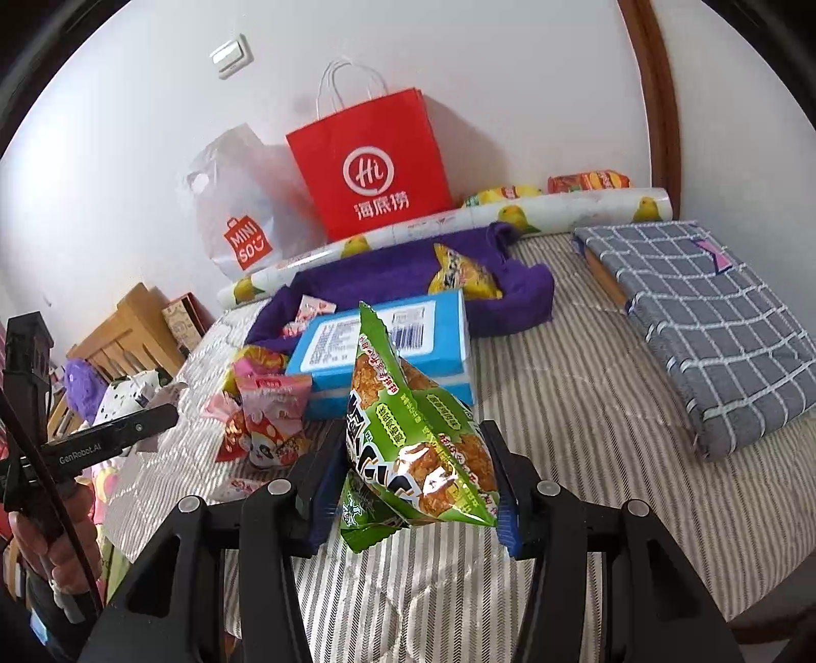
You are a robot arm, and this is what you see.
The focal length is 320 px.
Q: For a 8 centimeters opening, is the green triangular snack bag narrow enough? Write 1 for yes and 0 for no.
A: 1
